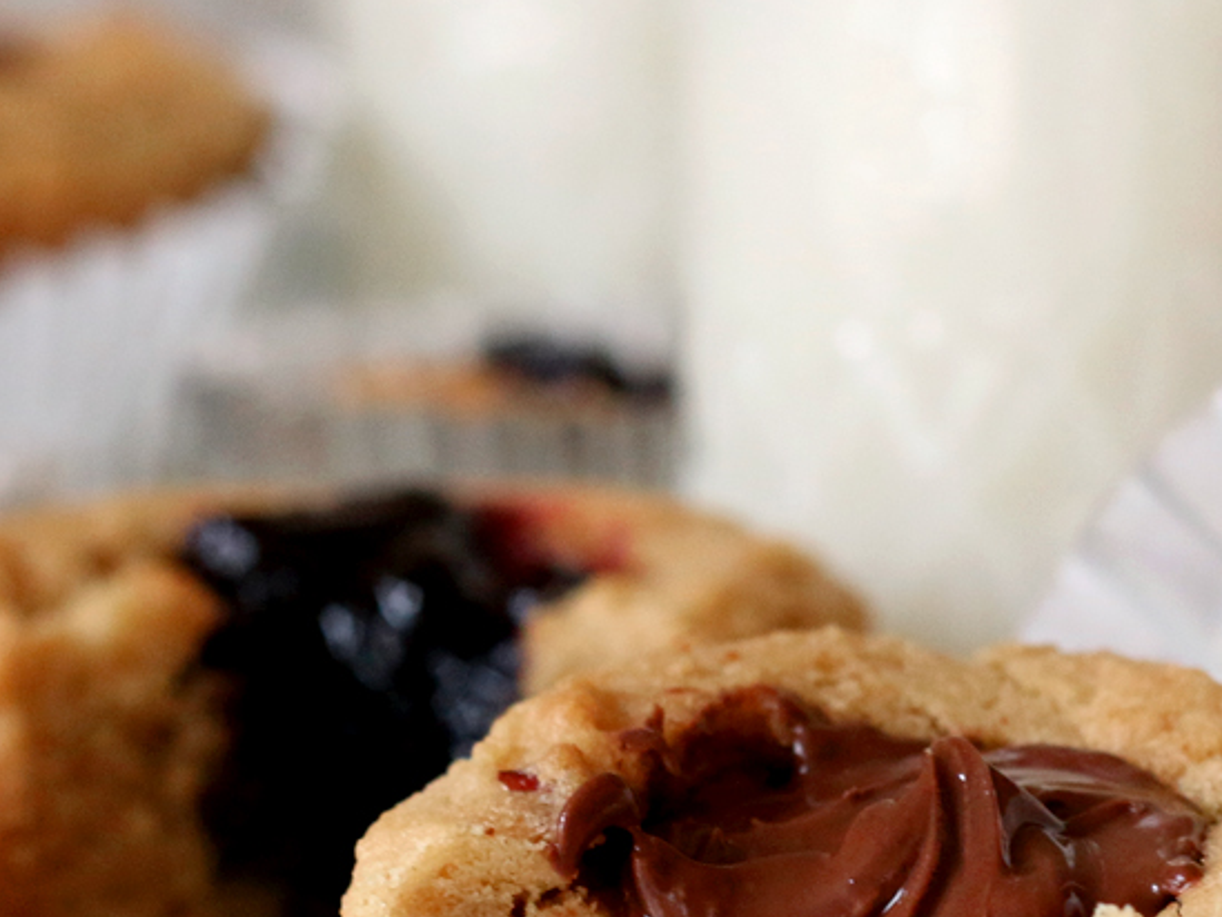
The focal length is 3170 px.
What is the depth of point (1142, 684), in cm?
17.8
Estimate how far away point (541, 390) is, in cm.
29.4
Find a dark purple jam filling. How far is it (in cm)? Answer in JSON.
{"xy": [357, 677], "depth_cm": 21.1}
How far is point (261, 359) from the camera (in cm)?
31.7
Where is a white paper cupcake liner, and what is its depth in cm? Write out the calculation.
Pixel: (348, 439)
Edges: (183, 390), (677, 439)
Apparent size = sqrt((677 - 183)**2 + (439 - 390)**2) = 496 px
Real size ~ 4.8 cm
Distance = focal length * real size / apparent size = 3170 * 4.8 / 496 = 30.7 cm
